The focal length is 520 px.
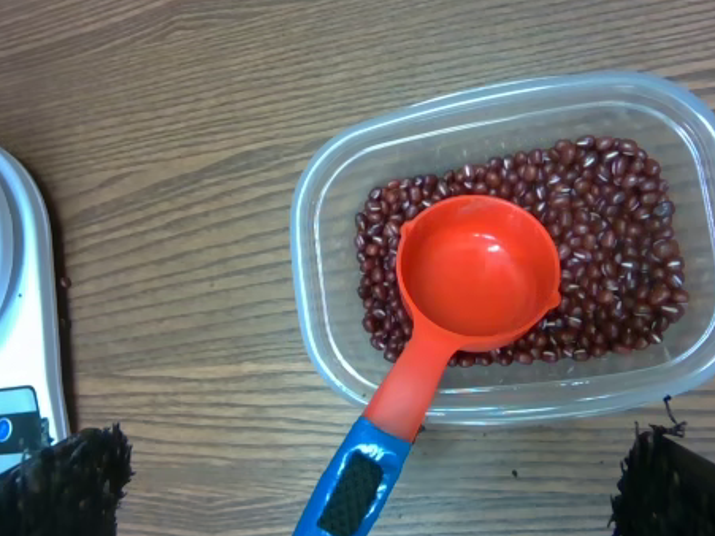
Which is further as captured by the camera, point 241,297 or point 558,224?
point 241,297

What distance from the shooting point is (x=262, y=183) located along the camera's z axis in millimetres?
290

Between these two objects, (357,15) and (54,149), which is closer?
(357,15)

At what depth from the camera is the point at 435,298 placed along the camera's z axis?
0.680 feet

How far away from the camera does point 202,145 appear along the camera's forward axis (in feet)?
0.993

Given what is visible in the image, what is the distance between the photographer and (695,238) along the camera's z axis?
0.180 metres

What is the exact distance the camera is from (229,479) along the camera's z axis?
286 millimetres

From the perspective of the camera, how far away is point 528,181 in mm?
216

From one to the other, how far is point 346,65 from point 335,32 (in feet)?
0.068

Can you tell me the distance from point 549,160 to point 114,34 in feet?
0.909

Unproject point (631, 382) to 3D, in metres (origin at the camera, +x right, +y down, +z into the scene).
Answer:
(0.095, 0.040, 0.172)

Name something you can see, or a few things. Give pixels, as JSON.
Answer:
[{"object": "clear plastic tub", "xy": [321, 192]}]

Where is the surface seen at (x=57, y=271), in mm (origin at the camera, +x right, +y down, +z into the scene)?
(-186, 3, 327)

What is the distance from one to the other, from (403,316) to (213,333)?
0.394ft

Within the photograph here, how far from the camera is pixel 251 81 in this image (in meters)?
0.296

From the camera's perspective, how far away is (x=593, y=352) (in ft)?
0.657

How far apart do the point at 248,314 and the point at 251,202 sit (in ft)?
0.207
